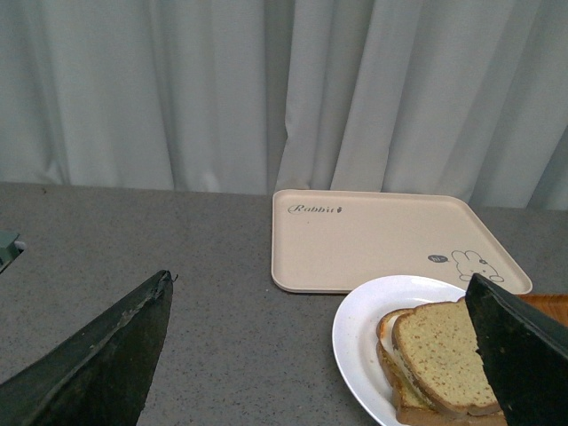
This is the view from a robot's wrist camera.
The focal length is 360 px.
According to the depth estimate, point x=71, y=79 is fifty-eight centimetres from the camera.
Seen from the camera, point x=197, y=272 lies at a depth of fifty centimetres.
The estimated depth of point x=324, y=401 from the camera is thirty-five centimetres.
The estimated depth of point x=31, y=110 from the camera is sixty-one centimetres.
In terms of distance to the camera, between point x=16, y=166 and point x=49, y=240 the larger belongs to point x=16, y=166.
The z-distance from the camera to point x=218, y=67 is fifty-six centimetres.
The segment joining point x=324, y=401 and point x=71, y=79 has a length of sixty-one centimetres.
